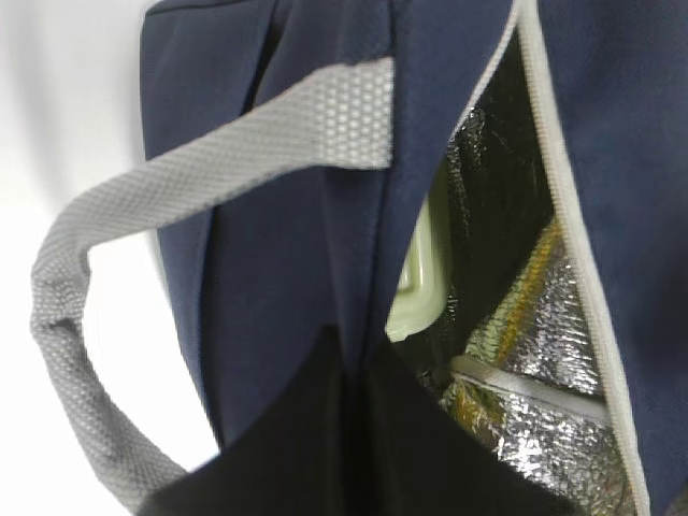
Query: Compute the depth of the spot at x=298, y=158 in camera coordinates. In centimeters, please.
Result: 10.1 centimeters
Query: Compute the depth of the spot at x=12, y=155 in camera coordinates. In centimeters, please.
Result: 27.3 centimeters
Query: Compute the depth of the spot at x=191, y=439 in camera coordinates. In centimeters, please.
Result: 30.8 centimeters
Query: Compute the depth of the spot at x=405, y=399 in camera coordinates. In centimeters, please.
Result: 8.6 centimeters
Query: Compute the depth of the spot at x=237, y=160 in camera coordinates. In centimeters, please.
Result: 10.4 centimeters
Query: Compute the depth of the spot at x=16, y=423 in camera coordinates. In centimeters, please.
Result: 28.3 centimeters
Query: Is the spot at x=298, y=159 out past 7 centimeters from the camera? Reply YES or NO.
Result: YES
